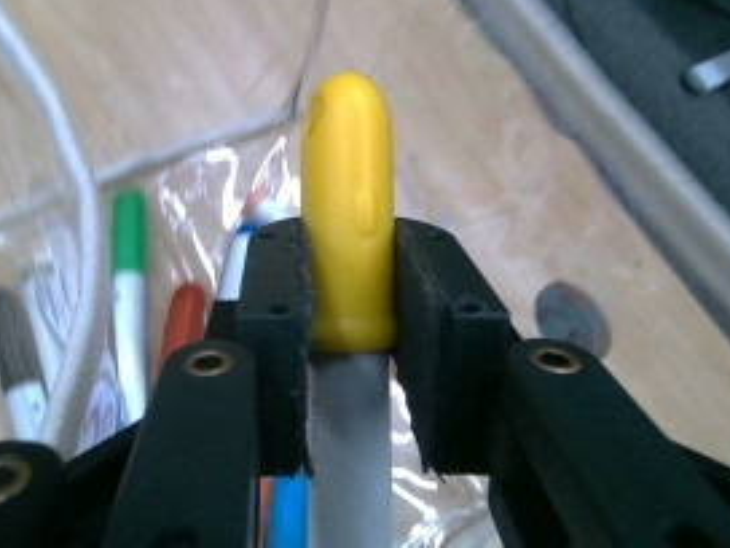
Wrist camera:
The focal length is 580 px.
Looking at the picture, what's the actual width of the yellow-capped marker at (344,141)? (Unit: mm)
I'd put it at 16 mm.

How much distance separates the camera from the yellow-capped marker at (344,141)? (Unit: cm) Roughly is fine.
Around 10 cm.

